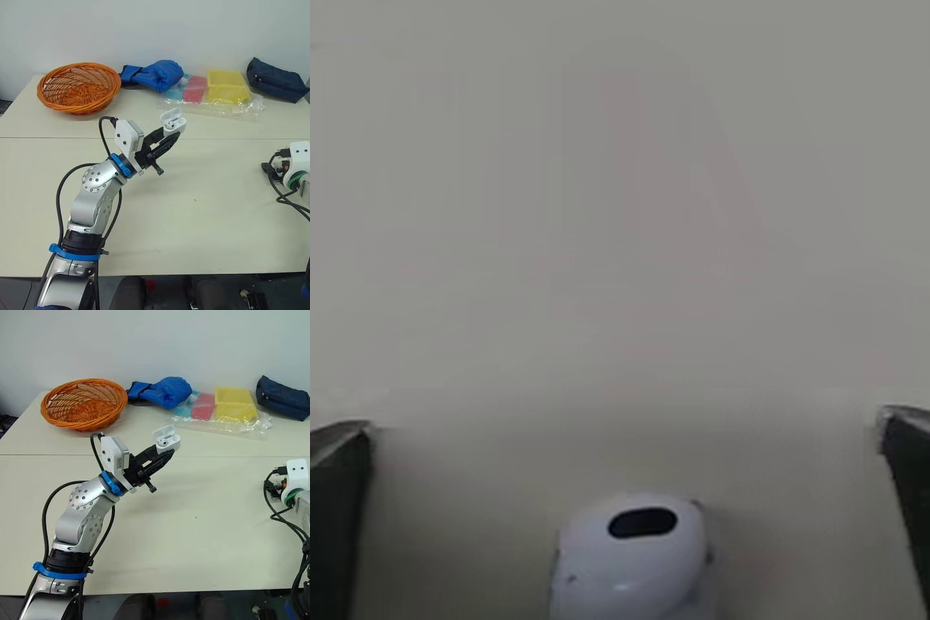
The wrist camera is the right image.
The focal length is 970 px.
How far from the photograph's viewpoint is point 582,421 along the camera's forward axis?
0.109 metres

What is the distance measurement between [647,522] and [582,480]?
0.013 meters

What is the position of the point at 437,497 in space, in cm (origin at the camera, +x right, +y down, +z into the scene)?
(-2.0, 2.0, 10.1)

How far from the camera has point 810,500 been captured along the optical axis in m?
0.108

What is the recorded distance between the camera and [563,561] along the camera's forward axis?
0.091m

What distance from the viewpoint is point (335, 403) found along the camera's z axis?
103mm

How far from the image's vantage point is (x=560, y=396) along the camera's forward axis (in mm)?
109

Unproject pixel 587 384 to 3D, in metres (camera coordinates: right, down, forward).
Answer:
(-0.004, 0.009, 0.111)

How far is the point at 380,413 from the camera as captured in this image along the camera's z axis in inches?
4.09

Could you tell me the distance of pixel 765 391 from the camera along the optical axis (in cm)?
11.3

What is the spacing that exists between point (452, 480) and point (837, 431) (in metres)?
0.045

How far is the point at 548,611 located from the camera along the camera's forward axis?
9.7 cm

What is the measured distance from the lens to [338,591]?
8.4 centimetres

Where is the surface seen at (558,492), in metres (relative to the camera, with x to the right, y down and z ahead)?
(-0.007, 0.020, 0.104)
